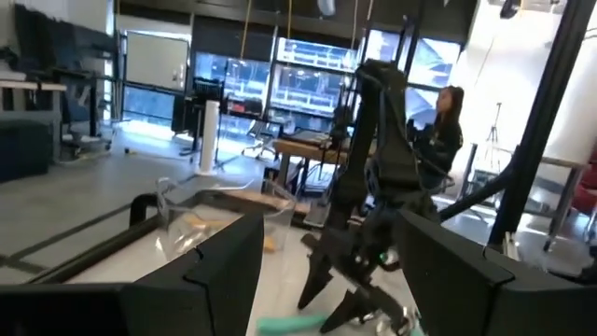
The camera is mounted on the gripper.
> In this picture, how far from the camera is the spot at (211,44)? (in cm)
453.0 cm.
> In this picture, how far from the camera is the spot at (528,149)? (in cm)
61.8 cm.
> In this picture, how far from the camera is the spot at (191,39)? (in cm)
453.7 cm.
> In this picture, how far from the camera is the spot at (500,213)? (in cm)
65.9 cm.
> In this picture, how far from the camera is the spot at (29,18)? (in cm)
306.2 cm.
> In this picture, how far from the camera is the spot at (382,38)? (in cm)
414.9 cm.
